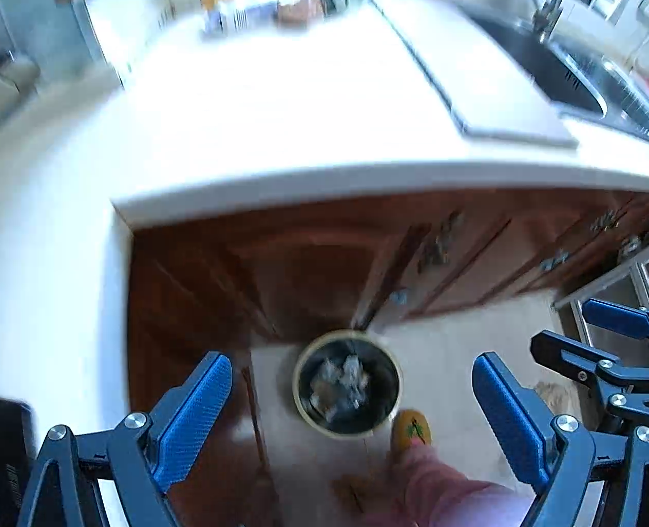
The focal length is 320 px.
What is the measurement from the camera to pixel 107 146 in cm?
22.0

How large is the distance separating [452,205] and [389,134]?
10.9 centimetres

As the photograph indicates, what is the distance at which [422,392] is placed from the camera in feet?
2.74

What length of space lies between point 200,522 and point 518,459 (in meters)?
0.35

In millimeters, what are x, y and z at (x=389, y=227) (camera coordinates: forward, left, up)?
(322, -67, 38)

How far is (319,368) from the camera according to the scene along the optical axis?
0.83 meters

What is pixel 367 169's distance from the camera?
223mm

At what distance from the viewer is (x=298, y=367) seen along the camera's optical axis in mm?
641

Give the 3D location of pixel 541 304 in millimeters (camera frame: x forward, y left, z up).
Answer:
(963, -798, -150)

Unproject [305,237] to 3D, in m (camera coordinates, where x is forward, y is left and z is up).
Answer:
(0.323, 0.019, 0.026)

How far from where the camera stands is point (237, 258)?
348 millimetres

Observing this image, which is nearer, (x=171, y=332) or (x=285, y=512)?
(x=171, y=332)

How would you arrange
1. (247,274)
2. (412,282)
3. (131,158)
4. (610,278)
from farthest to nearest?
(610,278) > (412,282) > (247,274) > (131,158)

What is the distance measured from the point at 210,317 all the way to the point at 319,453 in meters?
0.53

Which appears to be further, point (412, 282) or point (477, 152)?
point (412, 282)

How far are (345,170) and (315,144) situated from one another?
1.14 inches

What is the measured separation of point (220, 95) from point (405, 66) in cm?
18.7

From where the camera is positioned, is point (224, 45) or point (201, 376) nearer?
point (201, 376)

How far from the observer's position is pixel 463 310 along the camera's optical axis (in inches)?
35.51

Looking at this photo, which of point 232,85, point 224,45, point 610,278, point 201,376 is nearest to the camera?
point 201,376

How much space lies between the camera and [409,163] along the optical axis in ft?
0.73

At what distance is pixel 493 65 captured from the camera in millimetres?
288

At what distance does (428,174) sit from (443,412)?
814mm
